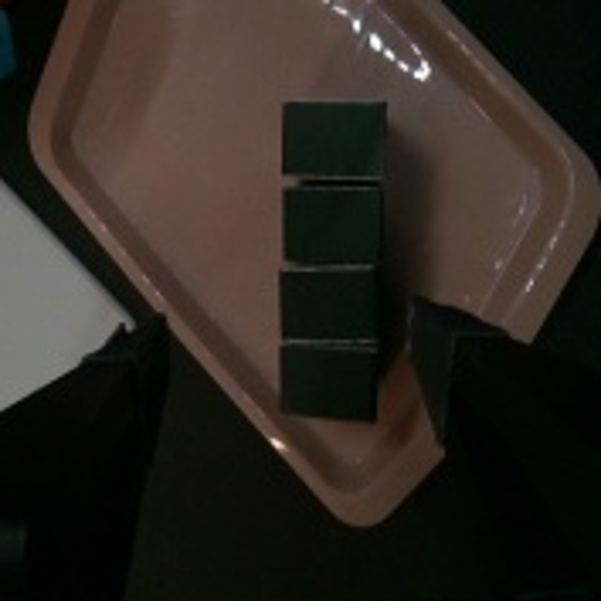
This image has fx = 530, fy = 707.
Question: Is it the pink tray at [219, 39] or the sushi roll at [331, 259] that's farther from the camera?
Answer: The pink tray

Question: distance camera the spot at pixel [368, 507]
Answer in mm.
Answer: 233 mm

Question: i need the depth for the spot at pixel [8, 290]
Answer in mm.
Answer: 260 mm

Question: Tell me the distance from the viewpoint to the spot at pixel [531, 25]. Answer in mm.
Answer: 206 mm

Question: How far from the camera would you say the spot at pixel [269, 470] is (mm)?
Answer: 248 mm

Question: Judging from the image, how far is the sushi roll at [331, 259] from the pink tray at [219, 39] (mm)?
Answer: 92 mm

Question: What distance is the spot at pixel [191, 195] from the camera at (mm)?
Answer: 237 mm

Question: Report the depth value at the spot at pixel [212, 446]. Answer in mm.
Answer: 252 mm

